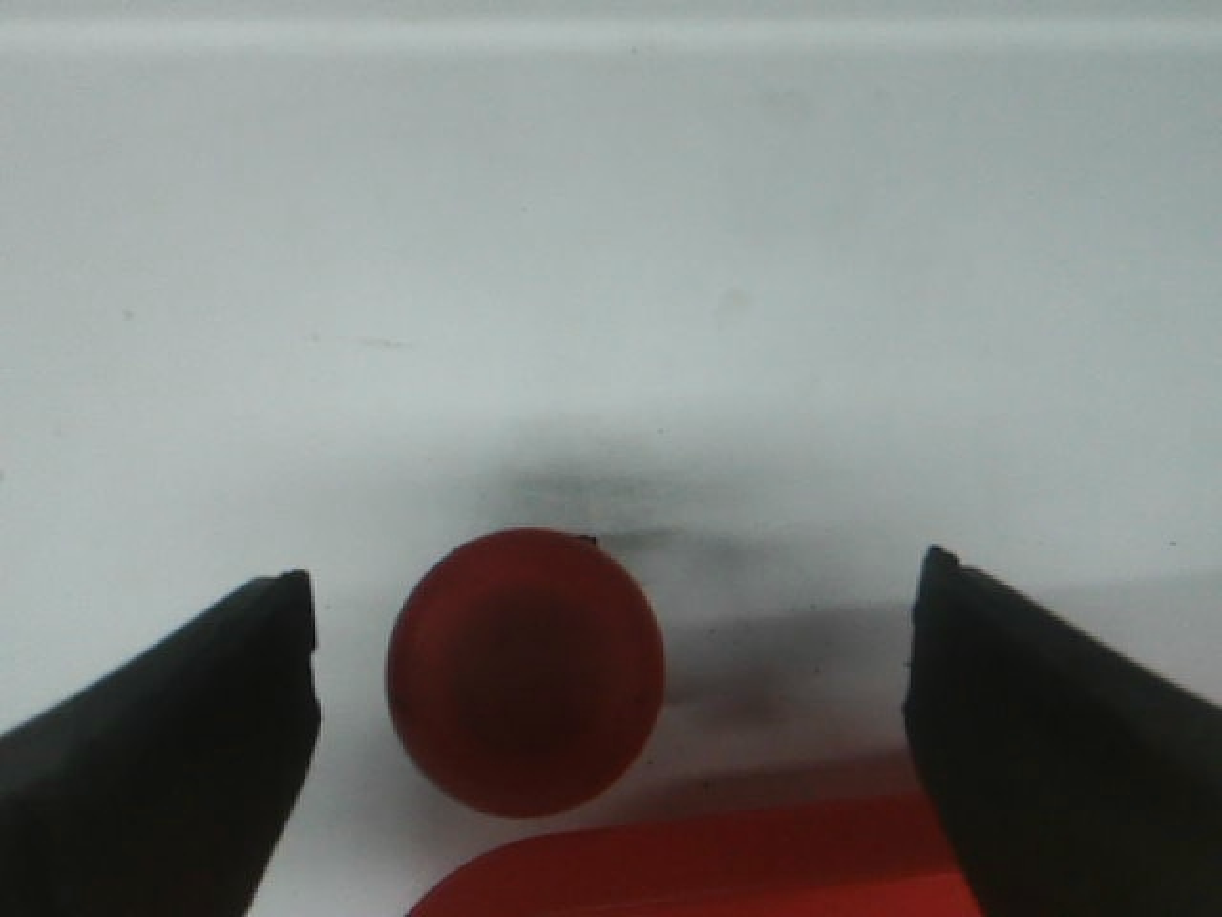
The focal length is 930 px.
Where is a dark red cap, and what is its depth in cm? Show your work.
Position in the image: (526, 669)
Edges: (424, 774), (626, 573)
Span in pixels = √((626 - 424)² + (774 - 573)²) = 285 px
True span ≈ 3.9 cm
Depth = focal length · true span / span in pixels = 930 · 3.9 / 285 = 12.7 cm
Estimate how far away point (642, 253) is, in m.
0.224
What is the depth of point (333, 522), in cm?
20.7
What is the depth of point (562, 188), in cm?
22.5
